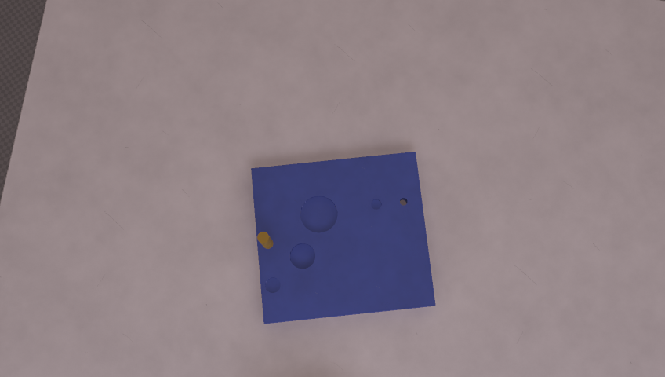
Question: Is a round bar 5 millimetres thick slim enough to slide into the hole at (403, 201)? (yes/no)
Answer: yes

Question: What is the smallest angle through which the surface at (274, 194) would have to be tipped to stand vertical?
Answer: approx. 90°

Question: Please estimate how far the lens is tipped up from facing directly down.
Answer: approx. 11°

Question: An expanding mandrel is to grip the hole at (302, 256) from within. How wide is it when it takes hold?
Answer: approx. 32 millimetres

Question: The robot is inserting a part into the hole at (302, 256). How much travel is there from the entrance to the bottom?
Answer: approx. 7 millimetres

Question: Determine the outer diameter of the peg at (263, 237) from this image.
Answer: approx. 14 millimetres

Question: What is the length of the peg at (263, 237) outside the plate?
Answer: approx. 59 millimetres

